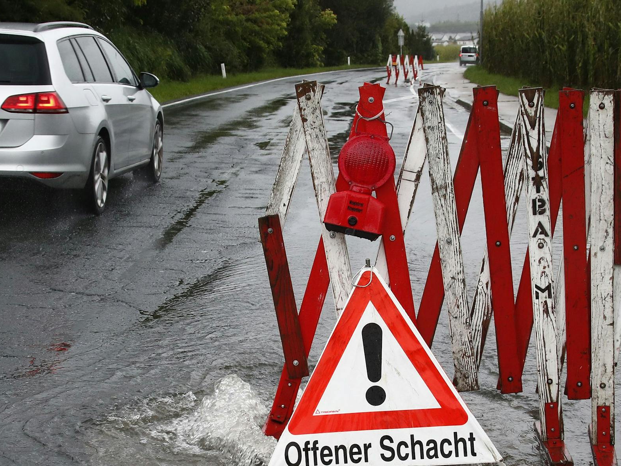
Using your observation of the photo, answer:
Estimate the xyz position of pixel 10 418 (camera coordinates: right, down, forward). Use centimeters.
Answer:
(-133, 82, 779)

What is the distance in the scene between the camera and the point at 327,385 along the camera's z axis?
6148mm

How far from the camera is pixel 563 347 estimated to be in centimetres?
710

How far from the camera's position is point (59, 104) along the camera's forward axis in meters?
14.8

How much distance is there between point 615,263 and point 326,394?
1426 mm

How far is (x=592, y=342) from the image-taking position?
691 centimetres

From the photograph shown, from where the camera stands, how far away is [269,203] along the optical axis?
6.87 m

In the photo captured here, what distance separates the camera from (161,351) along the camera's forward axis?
9.47 meters

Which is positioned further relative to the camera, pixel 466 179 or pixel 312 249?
pixel 312 249

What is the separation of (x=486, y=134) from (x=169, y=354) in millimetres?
3251

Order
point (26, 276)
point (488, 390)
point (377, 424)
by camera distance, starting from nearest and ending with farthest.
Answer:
point (377, 424) < point (488, 390) < point (26, 276)

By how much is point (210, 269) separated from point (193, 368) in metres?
3.96

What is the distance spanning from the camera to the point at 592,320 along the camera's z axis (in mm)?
6884

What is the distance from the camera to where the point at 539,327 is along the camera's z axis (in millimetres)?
6829

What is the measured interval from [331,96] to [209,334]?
43198 mm

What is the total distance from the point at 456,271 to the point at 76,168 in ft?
28.8

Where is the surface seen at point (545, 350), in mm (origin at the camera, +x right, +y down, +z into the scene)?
(913, 457, 6825)

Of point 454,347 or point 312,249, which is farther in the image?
point 312,249

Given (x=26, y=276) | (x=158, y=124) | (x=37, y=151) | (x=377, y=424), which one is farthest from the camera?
(x=158, y=124)

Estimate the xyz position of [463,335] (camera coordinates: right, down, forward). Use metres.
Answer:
(0.61, 0.41, 7.00)

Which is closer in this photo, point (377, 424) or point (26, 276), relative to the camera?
point (377, 424)

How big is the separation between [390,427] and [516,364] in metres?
1.13

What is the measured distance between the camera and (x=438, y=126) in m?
6.64
